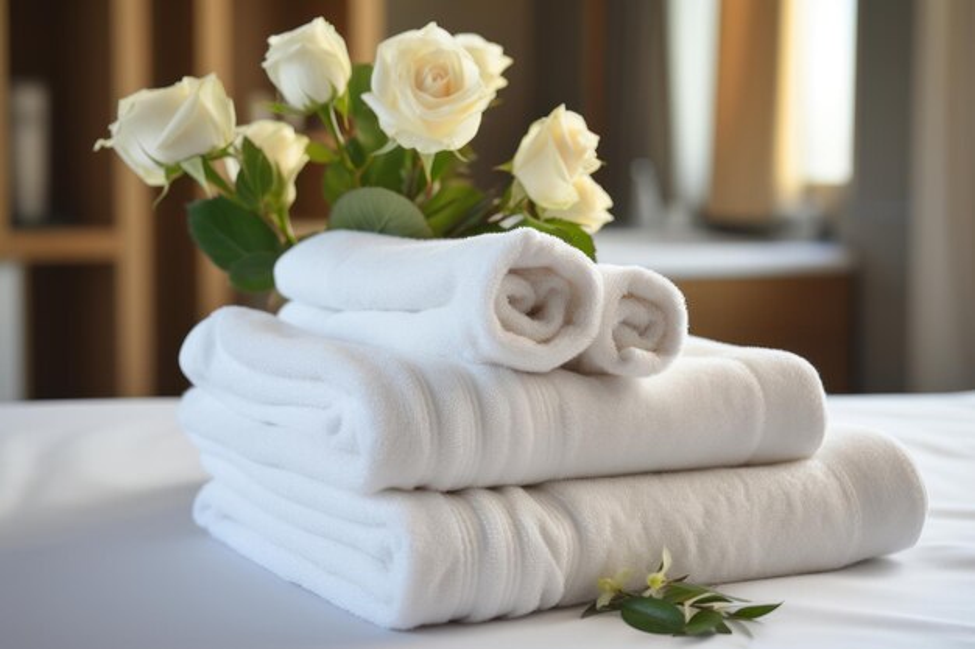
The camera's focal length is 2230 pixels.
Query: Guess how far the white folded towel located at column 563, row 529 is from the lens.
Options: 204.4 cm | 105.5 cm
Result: 105.5 cm
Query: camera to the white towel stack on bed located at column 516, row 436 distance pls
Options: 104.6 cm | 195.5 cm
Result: 104.6 cm
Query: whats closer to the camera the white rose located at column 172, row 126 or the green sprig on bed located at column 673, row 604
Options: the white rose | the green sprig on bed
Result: the green sprig on bed
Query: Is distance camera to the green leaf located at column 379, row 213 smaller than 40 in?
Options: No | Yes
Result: No
